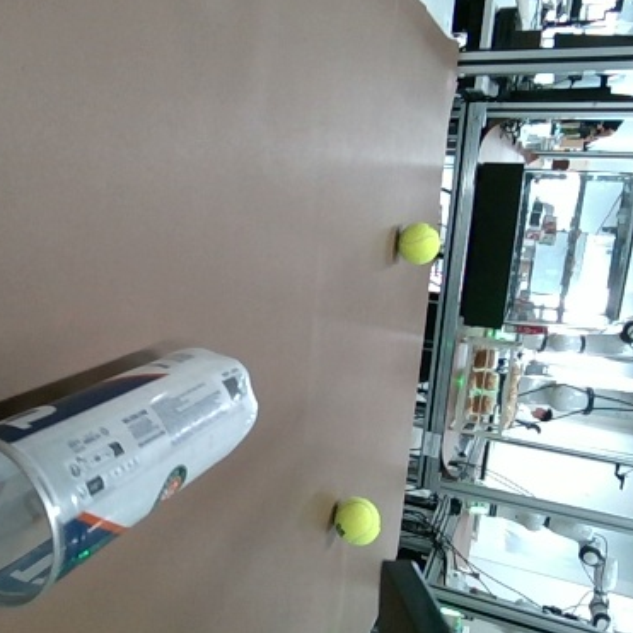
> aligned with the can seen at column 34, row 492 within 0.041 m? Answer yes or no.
no
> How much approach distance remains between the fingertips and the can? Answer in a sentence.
The can is 0.121 m ahead.
